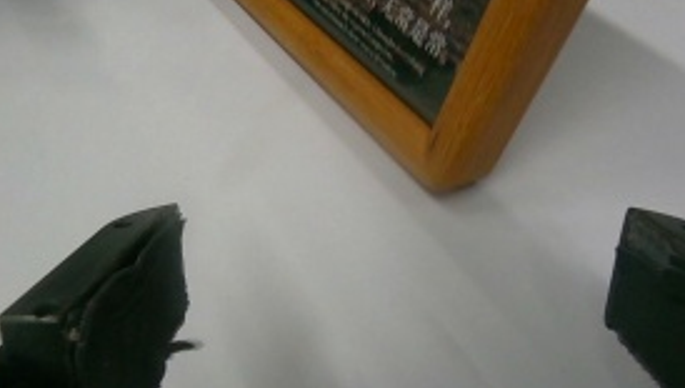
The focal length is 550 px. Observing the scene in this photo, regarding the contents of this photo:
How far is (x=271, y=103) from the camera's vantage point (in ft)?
0.643

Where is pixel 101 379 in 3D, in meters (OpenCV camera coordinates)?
(-0.029, 0.022, 0.065)

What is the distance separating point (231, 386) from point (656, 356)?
9.5cm

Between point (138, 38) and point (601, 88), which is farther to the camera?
point (138, 38)

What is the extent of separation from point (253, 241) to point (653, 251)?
10.7 cm

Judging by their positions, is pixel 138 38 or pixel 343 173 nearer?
pixel 343 173

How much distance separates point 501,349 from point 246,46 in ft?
0.492

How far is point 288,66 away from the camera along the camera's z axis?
0.683 ft

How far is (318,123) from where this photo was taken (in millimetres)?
189

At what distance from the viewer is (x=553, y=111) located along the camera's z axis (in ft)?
0.605

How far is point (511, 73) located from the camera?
0.135 meters

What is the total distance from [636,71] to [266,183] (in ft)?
0.446

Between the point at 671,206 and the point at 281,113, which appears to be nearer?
the point at 671,206

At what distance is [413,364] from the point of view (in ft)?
0.442

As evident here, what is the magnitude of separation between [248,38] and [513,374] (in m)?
0.160

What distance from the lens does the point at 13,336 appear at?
60 mm

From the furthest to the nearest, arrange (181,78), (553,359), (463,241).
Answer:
(181,78) → (463,241) → (553,359)

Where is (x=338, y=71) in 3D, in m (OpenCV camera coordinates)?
(-0.001, -0.040, 0.178)

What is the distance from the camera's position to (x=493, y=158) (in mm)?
158

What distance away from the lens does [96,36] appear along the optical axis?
229 mm

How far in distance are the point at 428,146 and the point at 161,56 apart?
0.123 metres

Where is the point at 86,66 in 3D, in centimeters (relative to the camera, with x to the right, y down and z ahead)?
(-10.2, -5.1, 21.7)

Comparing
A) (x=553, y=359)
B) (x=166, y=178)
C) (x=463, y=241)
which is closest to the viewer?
(x=553, y=359)
